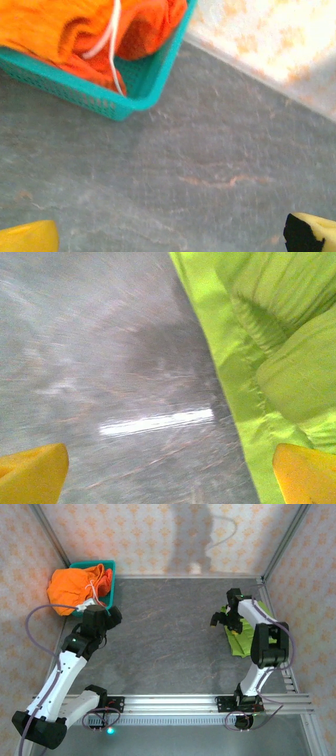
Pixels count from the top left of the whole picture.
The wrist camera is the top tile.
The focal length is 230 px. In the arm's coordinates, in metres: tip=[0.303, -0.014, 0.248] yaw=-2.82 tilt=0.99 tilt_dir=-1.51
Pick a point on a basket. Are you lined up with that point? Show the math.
Basket: at (128, 99)
Going straight down, the gripper lands at: (107, 251)
Error right in the image ~ -0.004 m
Error up in the image ~ 0.161 m
Image right, in the arm's axes = (cos(yaw), sin(yaw)) = (cos(-2.82), sin(-2.82)) = (-0.949, -0.316)
Image up, in the arm's axes = (-sin(yaw), cos(yaw)) = (0.316, -0.949)
Move = error right * image right + error up * image up = -0.004 * (-0.949, -0.316) + 0.161 * (0.316, -0.949) = (0.055, -0.152) m
Goal = tip + move = (0.303, -0.014) + (0.055, -0.152) = (0.358, -0.166) m
Length of the move = sqrt(0.055**2 + (-0.152)**2) = 0.162 m
Lined up (within 0.02 m)? 0.162 >= 0.02, so no
